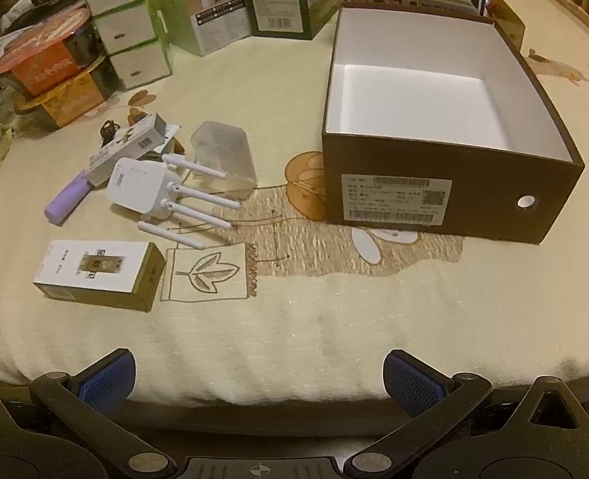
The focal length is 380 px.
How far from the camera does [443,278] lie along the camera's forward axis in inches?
13.78

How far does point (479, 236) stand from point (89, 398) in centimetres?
38.2

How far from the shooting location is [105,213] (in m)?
0.442

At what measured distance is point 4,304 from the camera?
37.4 cm

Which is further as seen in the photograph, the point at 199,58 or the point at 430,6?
the point at 199,58

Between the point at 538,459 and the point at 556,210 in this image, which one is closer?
the point at 538,459

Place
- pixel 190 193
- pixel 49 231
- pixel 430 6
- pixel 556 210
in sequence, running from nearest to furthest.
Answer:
pixel 556 210 < pixel 190 193 < pixel 49 231 < pixel 430 6

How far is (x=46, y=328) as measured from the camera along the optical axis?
352 mm

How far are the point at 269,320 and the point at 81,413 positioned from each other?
28.0 cm

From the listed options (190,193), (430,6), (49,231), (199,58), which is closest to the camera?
(190,193)

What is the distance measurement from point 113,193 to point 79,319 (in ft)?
0.510

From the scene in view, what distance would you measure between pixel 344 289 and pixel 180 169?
262mm

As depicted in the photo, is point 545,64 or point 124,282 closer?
point 124,282

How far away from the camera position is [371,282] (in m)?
0.355

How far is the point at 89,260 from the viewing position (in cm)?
35.4

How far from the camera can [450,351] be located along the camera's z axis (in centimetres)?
30.9

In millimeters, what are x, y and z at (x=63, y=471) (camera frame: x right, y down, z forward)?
(-37, 37, 45)

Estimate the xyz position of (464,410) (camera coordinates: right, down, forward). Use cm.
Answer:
(3.8, 3.7, 7.2)

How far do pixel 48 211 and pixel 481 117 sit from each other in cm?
61.5

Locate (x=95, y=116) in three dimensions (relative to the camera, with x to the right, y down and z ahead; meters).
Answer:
(-0.351, -0.227, 0.593)

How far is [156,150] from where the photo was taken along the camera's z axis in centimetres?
43.9

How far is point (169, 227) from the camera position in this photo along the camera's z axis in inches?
16.42

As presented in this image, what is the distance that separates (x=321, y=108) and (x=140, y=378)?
41.9 cm
